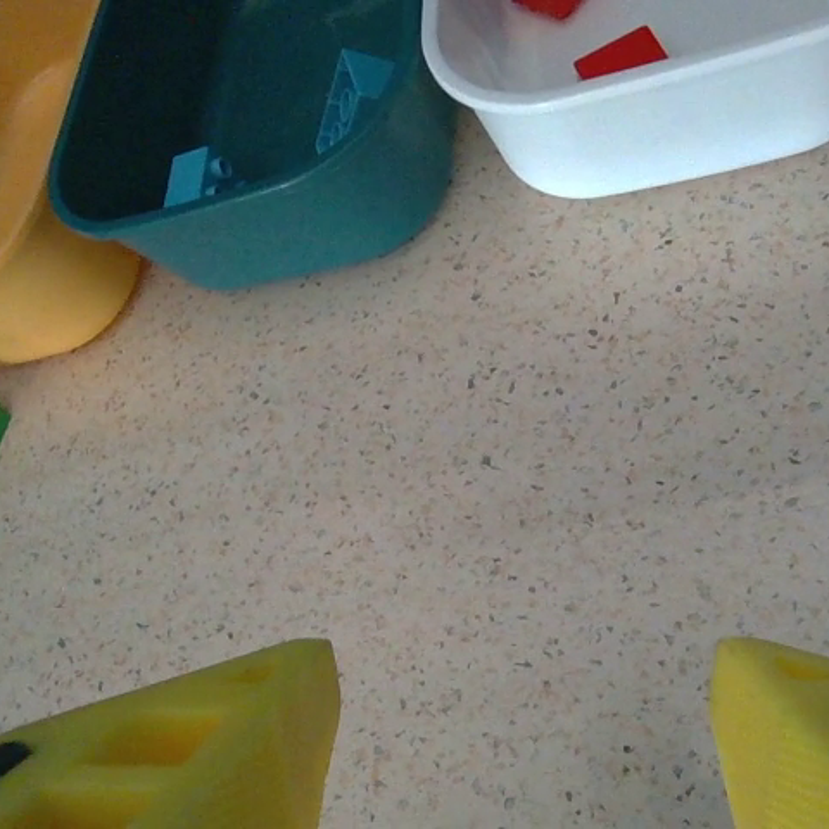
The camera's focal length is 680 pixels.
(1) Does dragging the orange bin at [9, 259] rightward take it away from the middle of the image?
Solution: no
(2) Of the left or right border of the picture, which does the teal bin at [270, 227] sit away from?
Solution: right
